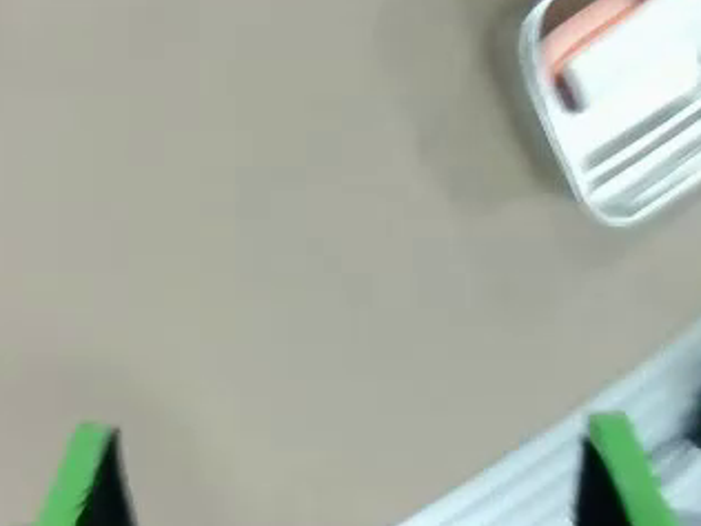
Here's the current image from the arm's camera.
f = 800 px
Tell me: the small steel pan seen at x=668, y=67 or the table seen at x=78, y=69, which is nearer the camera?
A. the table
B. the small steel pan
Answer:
A
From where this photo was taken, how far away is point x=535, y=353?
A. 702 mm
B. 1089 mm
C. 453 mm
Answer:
C
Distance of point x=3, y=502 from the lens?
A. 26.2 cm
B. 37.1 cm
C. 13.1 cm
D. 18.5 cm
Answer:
B
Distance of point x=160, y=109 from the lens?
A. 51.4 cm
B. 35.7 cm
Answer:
B
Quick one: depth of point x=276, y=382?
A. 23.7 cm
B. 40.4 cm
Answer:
B
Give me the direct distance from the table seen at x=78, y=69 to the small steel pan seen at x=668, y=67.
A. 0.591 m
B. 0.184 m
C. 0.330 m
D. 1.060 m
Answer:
C
